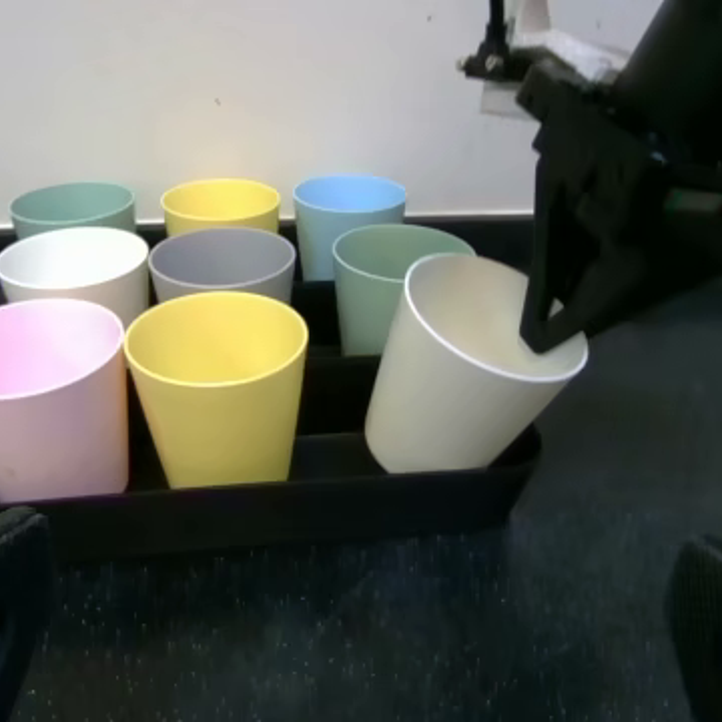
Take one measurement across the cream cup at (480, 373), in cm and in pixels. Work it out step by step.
True size ≈ 9.1 cm
Endpoints: (452, 469), (511, 269)
Apparent size = √((511 − 452)² + (469 − 269)²) = 209 px
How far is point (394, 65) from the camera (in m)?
0.450
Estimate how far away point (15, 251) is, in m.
0.356
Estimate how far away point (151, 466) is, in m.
0.328
